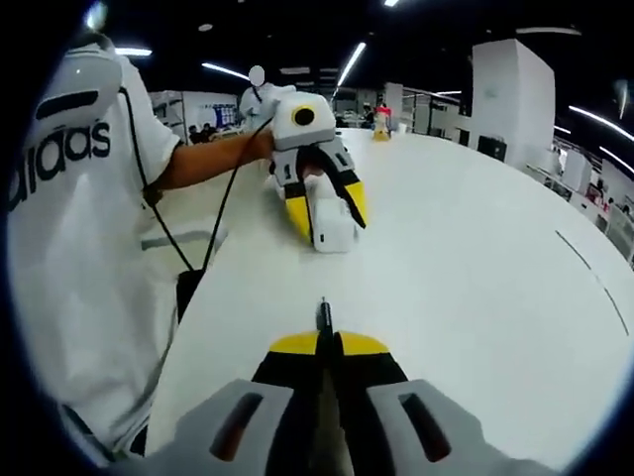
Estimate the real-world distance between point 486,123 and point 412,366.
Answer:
356.8 centimeters
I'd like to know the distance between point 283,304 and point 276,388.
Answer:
9.2 centimeters
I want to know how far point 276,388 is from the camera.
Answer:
5.6 centimeters
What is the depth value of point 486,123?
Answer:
207.1 centimeters
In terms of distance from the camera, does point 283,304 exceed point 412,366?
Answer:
yes
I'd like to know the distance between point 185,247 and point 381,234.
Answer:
41.0 centimeters
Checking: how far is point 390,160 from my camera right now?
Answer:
54.1 centimeters
